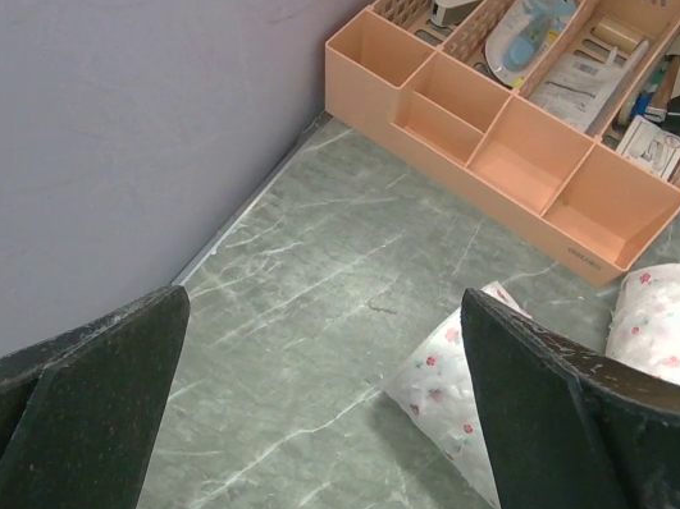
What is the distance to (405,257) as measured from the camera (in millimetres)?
459

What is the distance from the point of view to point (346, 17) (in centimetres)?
47.0

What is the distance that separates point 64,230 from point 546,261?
1.291ft

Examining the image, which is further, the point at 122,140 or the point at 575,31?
the point at 575,31

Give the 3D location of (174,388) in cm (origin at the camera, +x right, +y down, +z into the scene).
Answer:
(-13.2, 10.7, 40.4)

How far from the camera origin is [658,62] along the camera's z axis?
0.515 m

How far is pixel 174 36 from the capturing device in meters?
0.299

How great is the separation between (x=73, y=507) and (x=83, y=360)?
24mm

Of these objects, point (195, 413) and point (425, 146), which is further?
point (425, 146)

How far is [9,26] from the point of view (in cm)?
21.5

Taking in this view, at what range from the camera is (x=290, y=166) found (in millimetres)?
494

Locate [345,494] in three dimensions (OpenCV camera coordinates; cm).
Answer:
(0.4, 17.9, 37.8)

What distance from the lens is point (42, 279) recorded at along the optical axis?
32.2cm

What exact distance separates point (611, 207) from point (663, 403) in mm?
430

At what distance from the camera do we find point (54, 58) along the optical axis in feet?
0.792

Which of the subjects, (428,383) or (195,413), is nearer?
(428,383)

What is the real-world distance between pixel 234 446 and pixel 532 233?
31.3cm

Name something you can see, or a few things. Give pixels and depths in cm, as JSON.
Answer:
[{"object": "orange file organizer", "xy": [524, 146], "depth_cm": 46.1}]
